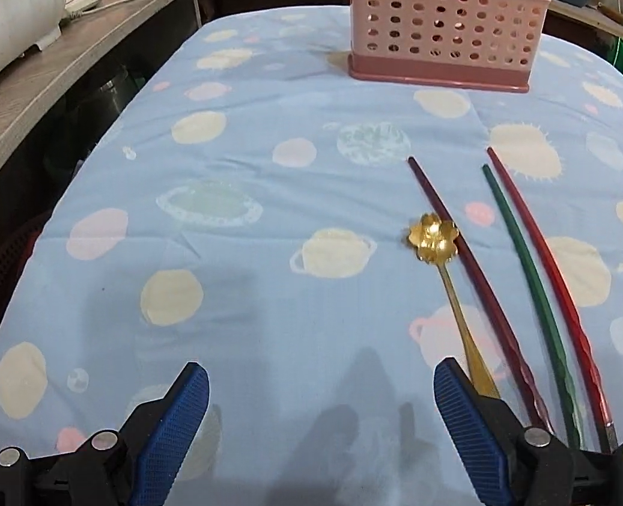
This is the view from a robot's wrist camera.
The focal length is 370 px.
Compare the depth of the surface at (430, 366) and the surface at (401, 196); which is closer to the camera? surface at (430, 366)
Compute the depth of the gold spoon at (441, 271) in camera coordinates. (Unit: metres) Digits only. 0.186
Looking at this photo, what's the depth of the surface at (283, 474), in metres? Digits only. 0.132
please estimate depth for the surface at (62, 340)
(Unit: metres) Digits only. 0.170
